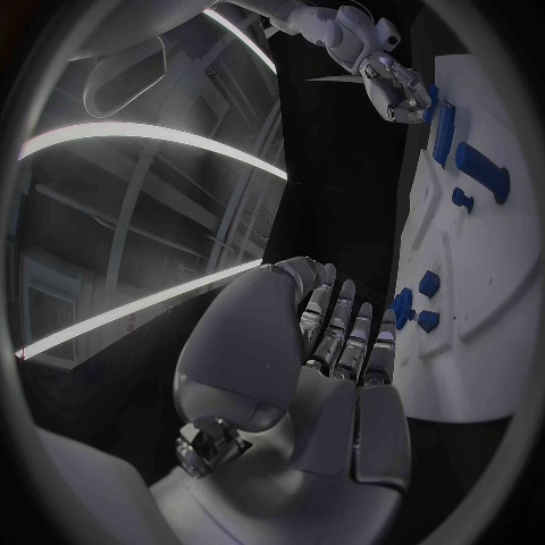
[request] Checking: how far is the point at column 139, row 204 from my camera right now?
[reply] 1.37 metres
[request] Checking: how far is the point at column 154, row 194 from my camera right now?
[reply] 1.52 metres
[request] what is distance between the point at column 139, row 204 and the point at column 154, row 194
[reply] 0.23 metres
